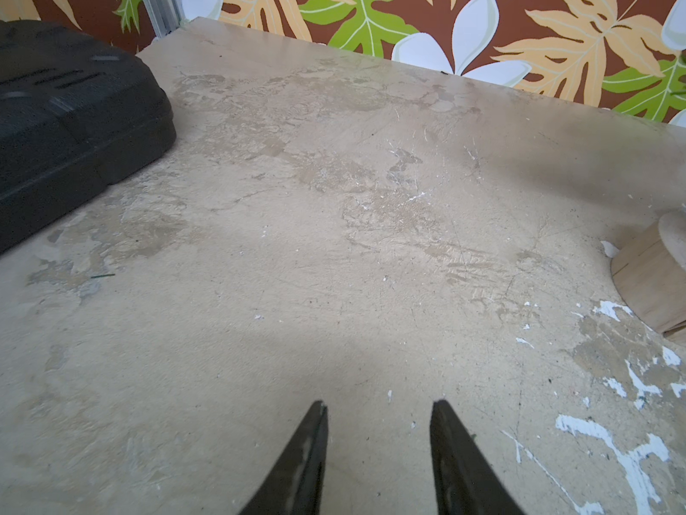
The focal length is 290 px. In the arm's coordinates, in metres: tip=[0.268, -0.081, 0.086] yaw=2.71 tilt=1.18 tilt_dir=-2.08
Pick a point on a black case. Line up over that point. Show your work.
Black case: at (71, 113)
Where the gripper would land: (355, 455)
Error right in the image ≈ -0.200 m
Error up in the image ≈ 0.163 m
Image right, in the arm's axes = (cos(yaw), sin(yaw)) = (cos(2.71), sin(2.71)) = (-0.908, 0.418)
Image up, in the arm's axes = (-sin(yaw), cos(yaw)) = (-0.418, -0.908)
Move = error right * image right + error up * image up = -0.200 * (-0.908, 0.418) + 0.163 * (-0.418, -0.908) = (0.113, -0.232) m
Goal = tip + move = (0.268, -0.081) + (0.113, -0.232) = (0.381, -0.313) m
Length of the move = sqrt(0.113^2 + (-0.232)^2) = 0.258 m
Already lined up (within 0.02 m)? 0.258 >= 0.02, so no
